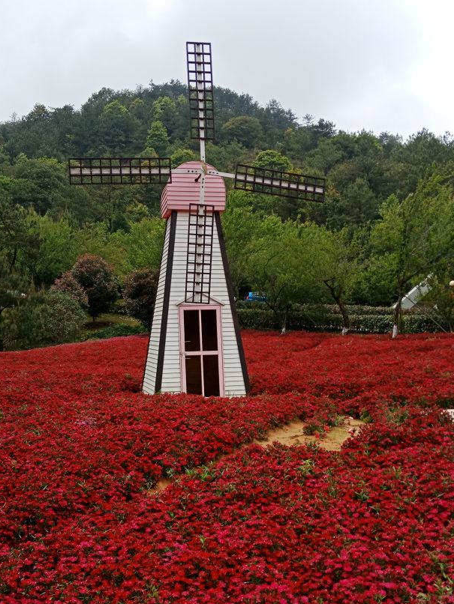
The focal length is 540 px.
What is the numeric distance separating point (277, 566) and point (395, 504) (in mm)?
2039

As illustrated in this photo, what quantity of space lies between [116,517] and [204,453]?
8.31 ft

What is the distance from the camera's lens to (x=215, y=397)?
42.9ft

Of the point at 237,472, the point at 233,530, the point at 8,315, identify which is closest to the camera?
the point at 233,530

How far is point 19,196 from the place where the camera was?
2600 inches

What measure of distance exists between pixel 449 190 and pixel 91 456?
89.0 feet

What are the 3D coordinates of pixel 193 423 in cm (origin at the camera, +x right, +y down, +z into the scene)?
(-65, 235, 1032)

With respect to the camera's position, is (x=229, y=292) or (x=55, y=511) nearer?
(x=55, y=511)

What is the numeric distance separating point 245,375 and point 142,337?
16.9 meters

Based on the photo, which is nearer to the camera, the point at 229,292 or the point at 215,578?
the point at 215,578

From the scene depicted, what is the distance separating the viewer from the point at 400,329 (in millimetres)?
30148

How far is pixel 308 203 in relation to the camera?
59167 mm

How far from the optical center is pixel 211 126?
16.7m

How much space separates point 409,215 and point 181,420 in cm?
2010

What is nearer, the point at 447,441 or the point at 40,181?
the point at 447,441

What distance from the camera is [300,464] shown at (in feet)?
27.7

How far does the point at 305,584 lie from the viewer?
17.5 ft

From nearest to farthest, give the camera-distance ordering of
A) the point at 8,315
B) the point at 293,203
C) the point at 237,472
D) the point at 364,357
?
the point at 237,472
the point at 364,357
the point at 8,315
the point at 293,203

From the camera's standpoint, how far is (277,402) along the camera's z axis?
12400 millimetres

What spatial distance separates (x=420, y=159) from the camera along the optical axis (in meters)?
71.7

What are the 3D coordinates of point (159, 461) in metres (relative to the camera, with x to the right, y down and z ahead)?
(-1.10, 2.62, 8.70)

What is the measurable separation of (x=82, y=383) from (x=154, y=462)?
22.8ft

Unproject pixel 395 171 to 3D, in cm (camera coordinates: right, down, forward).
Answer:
(1981, -1524, 6659)
